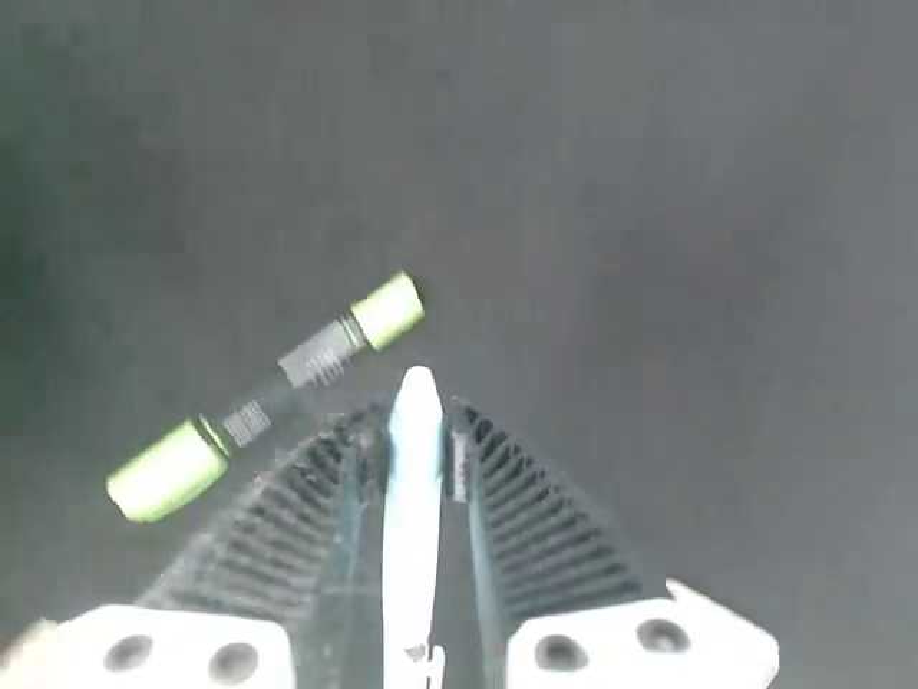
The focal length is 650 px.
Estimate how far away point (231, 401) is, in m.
0.262
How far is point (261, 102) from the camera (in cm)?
24.4
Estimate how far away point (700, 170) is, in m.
0.279
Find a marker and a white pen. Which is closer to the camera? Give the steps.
Marker: at (180, 465), depth ≈ 26.2 cm
White pen: at (416, 422), depth ≈ 12.3 cm
Comparison: 12.3 < 26.2
Closer: white pen
